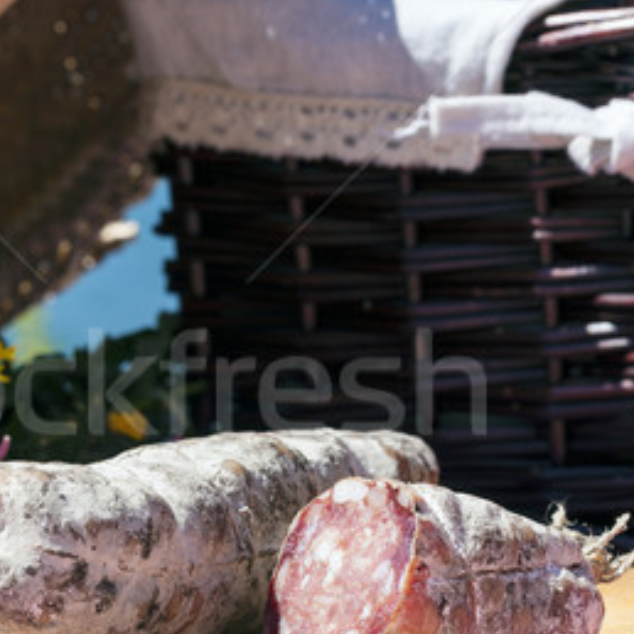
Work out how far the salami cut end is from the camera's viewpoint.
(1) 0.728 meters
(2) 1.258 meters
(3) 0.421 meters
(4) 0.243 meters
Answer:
(1)
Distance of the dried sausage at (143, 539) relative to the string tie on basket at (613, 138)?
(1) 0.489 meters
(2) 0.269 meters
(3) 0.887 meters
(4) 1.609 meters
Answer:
(2)
